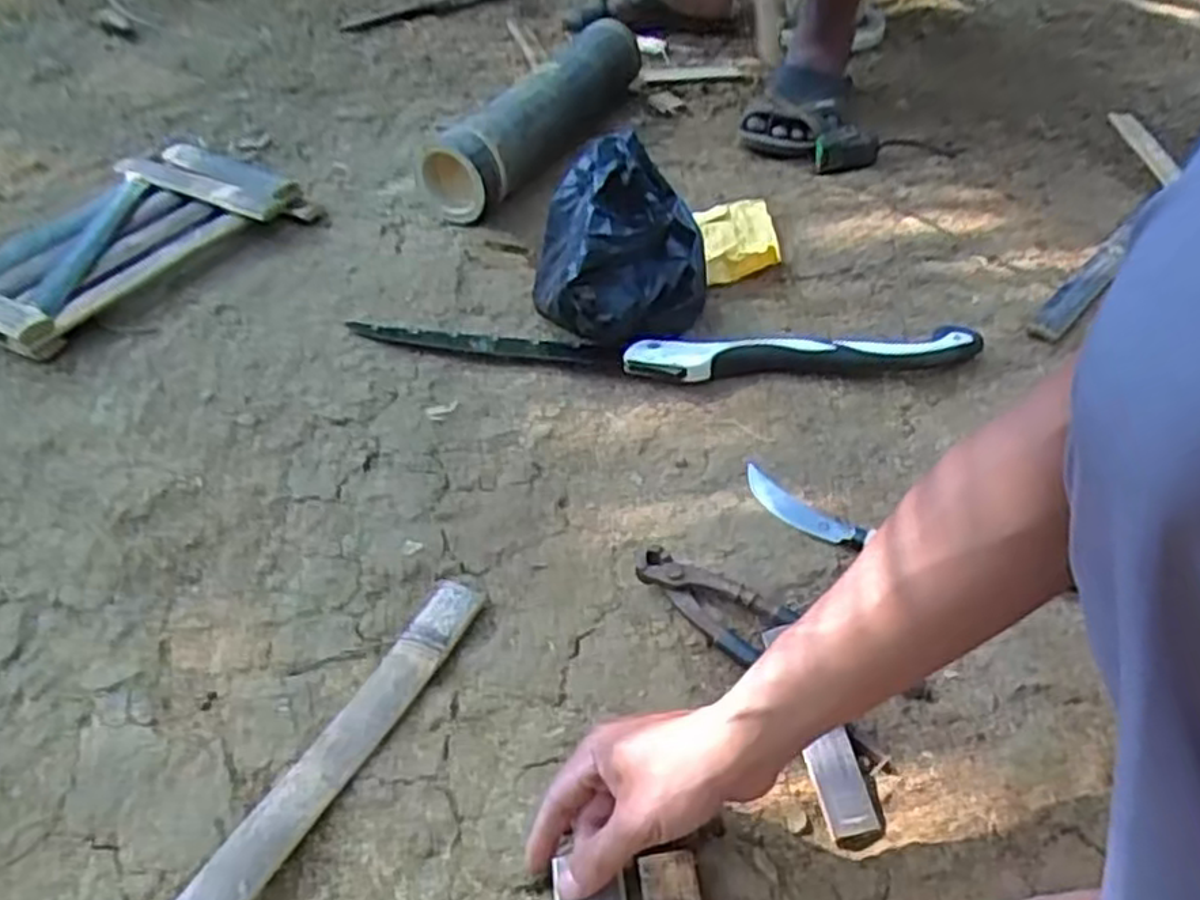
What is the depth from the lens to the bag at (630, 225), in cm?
82.3
